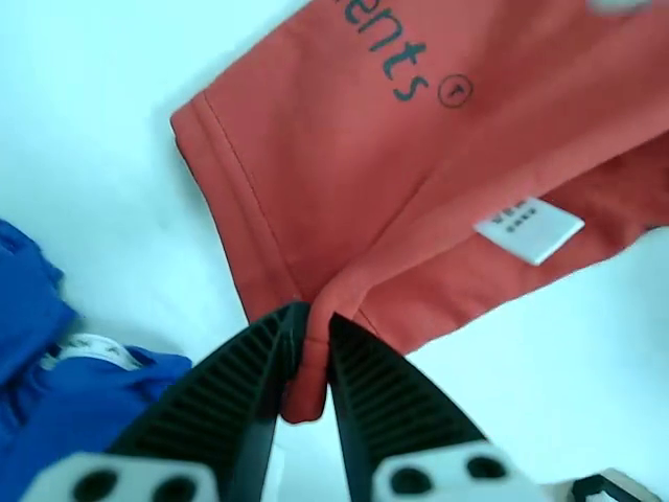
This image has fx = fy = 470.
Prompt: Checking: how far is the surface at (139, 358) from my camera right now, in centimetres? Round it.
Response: Approx. 22 cm

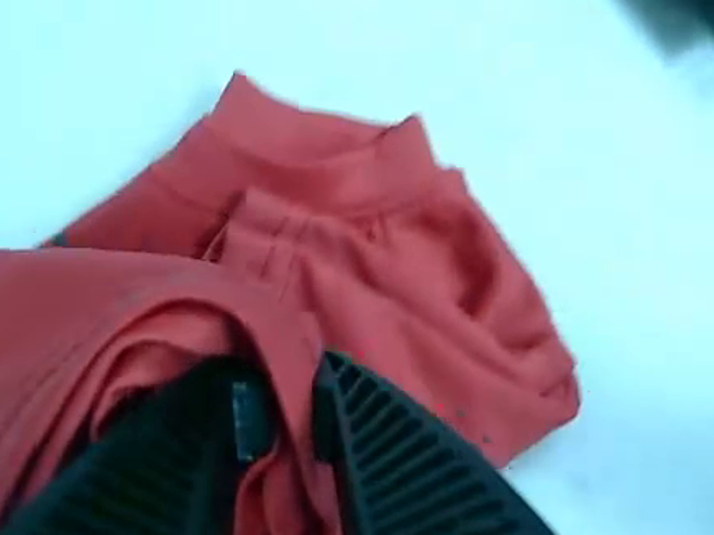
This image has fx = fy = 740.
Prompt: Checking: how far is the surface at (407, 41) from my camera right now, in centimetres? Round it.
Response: Approx. 22 cm

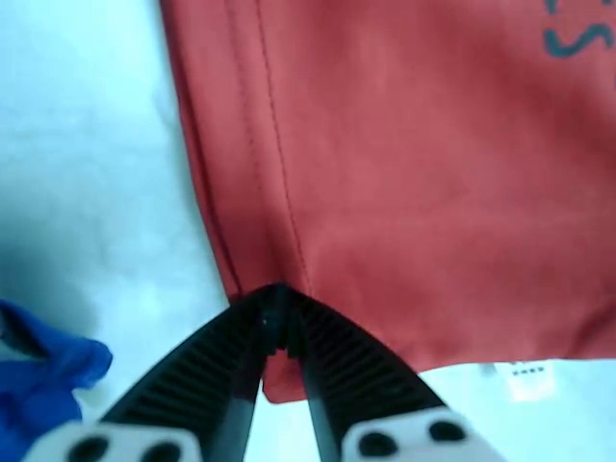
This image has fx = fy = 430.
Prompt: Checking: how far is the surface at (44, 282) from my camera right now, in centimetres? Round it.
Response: Approx. 12 cm

